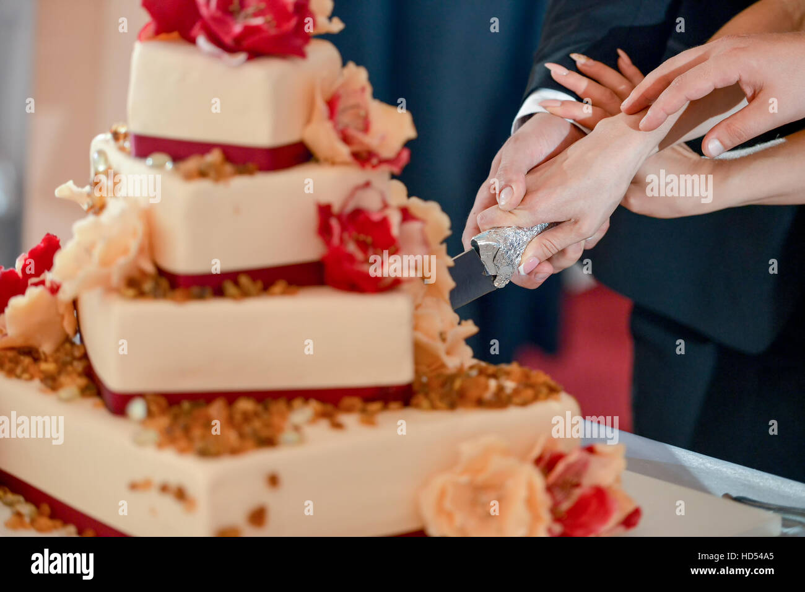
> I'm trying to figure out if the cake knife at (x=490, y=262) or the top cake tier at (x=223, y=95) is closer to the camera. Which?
The top cake tier
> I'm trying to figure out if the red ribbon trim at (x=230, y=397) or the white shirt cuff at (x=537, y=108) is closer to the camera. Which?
The red ribbon trim
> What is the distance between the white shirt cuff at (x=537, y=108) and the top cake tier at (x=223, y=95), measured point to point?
51.0 centimeters
